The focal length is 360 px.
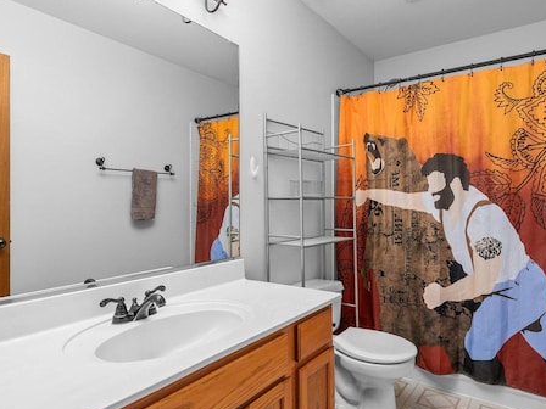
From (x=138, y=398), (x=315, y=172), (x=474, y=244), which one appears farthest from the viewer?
(x=315, y=172)

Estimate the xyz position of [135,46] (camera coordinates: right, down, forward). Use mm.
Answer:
(-519, -604, 1393)

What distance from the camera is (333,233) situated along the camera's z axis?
100 inches

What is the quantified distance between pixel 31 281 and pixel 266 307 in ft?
2.43

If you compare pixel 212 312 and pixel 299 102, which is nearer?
pixel 212 312

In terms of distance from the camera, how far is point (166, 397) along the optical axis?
83 centimetres

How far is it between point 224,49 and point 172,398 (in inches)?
58.5

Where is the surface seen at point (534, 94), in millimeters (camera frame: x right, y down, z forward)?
(1441, -607, 1858)

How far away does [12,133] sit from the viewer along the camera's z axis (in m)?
1.09

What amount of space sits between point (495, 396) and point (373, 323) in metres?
0.79

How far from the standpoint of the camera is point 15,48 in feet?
3.58

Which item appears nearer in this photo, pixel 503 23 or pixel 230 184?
pixel 230 184

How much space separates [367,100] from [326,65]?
39cm

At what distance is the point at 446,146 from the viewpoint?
213 centimetres

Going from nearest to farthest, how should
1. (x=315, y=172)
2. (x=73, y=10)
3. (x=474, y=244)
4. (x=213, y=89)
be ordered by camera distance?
(x=73, y=10)
(x=213, y=89)
(x=474, y=244)
(x=315, y=172)

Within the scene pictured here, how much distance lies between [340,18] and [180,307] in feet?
7.03

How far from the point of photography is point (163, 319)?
123 cm

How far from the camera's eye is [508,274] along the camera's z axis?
194 centimetres

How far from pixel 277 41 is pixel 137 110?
104 cm

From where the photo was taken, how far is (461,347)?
2.10 m

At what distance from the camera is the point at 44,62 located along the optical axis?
1151 mm

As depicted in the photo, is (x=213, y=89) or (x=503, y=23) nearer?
(x=213, y=89)

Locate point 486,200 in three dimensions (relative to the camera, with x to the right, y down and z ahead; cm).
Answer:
(125, -3, 200)
